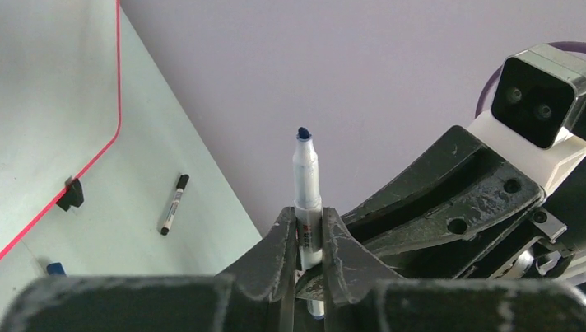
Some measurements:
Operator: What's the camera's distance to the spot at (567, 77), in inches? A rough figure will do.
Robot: 6 in
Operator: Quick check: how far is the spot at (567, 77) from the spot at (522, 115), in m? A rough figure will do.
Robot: 0.03 m
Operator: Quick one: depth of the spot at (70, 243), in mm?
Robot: 384 mm
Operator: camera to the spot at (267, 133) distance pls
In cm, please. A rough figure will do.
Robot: 76 cm
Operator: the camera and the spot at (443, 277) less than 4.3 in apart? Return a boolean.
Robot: false
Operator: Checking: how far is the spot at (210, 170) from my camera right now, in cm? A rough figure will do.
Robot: 71 cm
